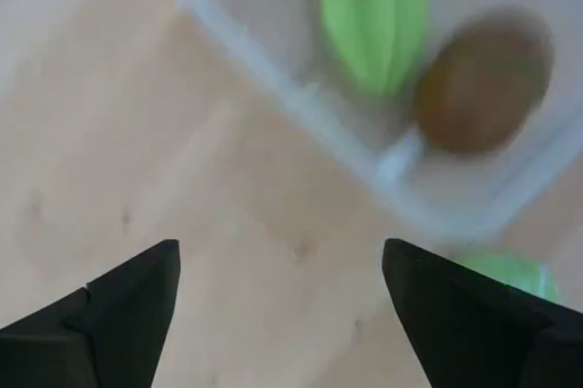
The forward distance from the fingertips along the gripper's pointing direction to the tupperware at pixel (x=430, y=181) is 90 mm.
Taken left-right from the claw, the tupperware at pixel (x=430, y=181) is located 85 mm right.
